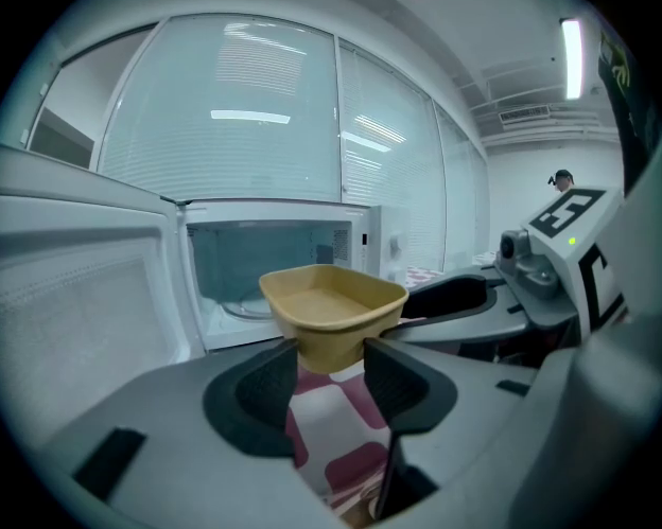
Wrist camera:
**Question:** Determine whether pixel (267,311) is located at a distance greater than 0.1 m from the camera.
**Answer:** yes

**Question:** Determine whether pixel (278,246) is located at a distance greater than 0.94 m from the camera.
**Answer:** no

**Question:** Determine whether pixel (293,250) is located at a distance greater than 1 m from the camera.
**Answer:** no

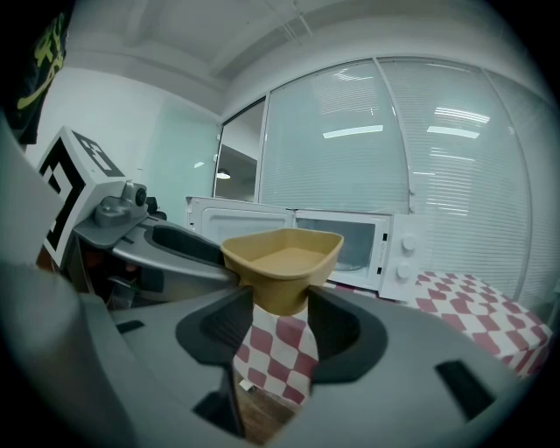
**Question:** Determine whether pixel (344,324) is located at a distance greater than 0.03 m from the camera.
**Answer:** yes

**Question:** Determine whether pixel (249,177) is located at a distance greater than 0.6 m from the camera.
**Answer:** yes

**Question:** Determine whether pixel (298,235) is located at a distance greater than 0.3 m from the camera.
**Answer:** no

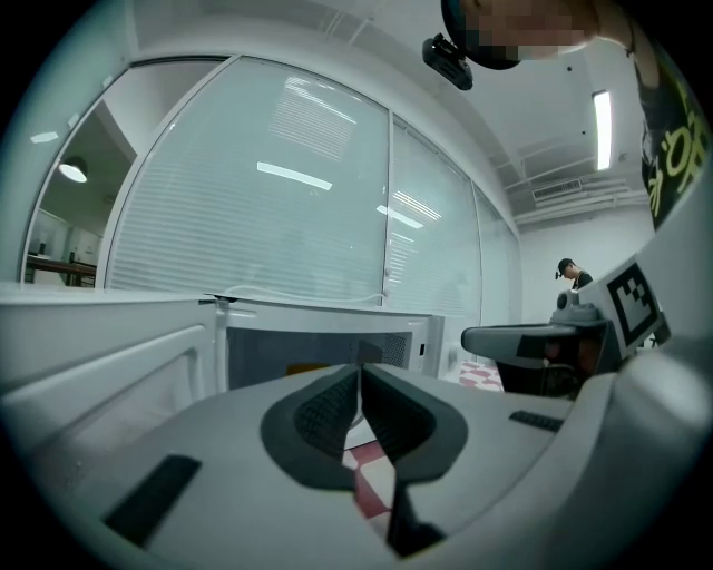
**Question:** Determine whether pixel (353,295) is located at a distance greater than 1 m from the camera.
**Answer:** no

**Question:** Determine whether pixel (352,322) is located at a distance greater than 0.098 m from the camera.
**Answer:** yes

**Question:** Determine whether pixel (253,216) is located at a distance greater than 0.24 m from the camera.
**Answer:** yes

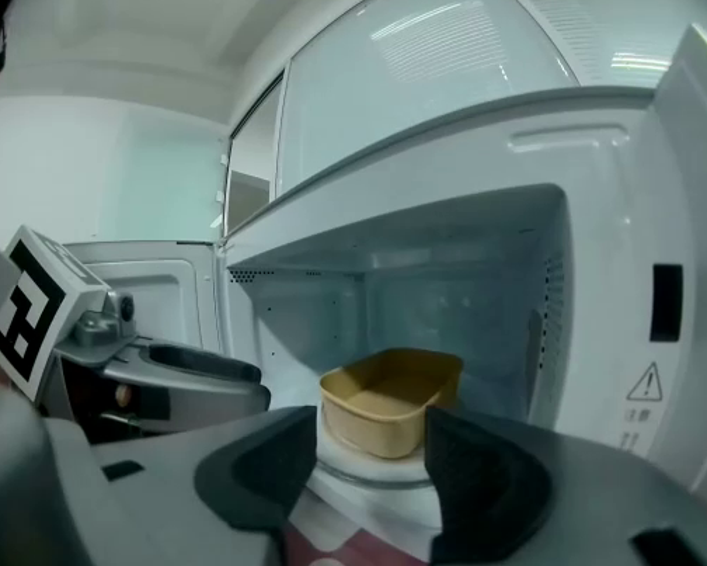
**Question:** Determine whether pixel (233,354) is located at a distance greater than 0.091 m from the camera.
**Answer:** yes

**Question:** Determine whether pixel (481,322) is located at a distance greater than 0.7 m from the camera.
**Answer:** no

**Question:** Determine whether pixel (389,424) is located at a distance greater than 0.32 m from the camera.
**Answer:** no

